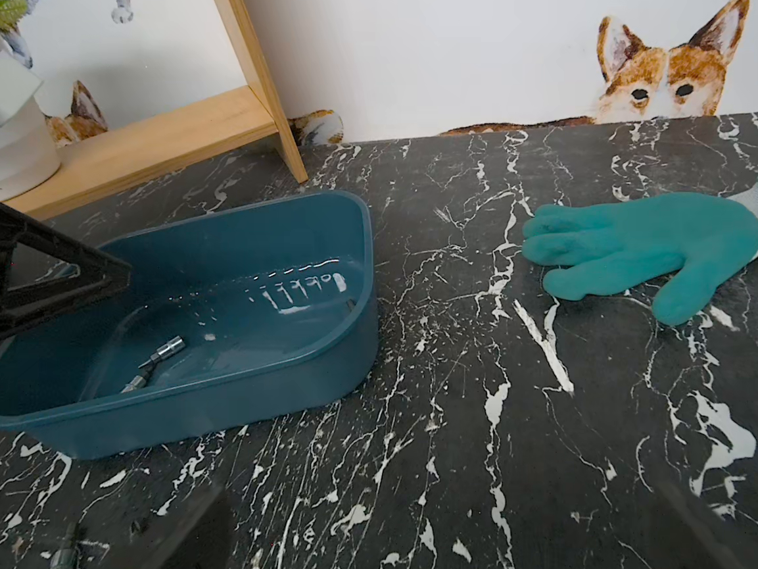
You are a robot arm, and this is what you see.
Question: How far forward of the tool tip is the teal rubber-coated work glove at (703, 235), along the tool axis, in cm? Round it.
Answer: 24

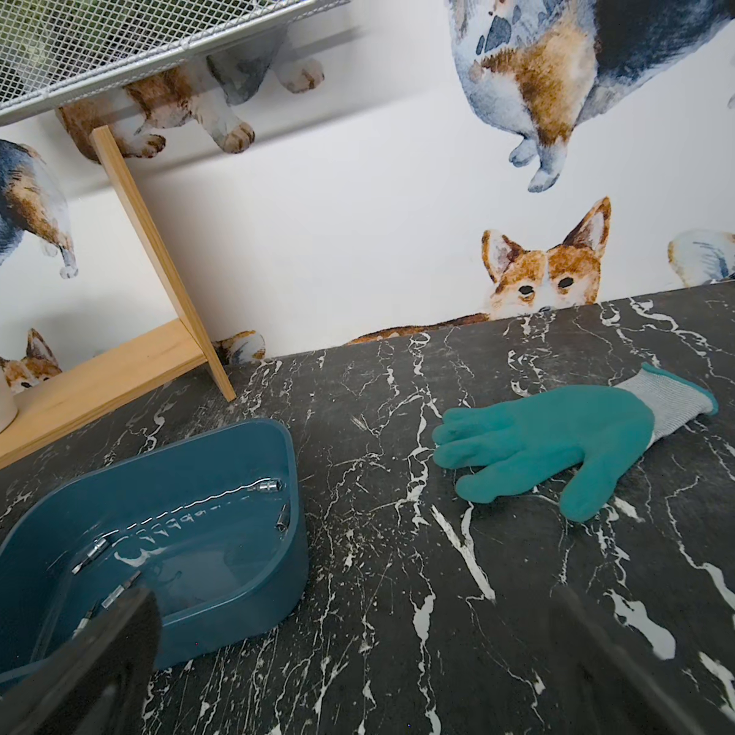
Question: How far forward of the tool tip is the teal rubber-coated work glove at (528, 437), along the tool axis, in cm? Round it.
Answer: 22

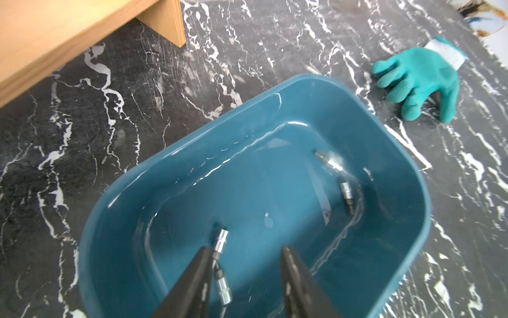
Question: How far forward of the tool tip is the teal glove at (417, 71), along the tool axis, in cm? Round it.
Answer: 25

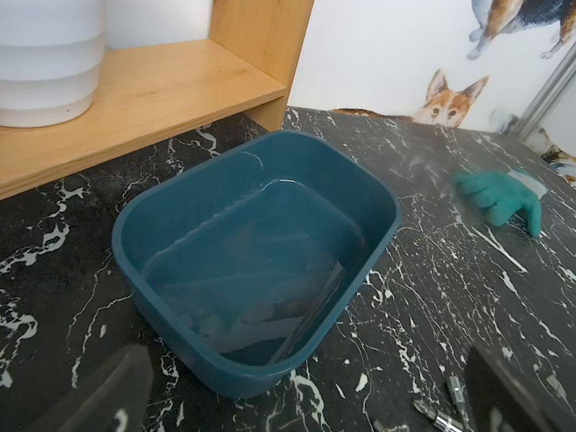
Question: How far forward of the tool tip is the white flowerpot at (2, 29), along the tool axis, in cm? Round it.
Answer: 15

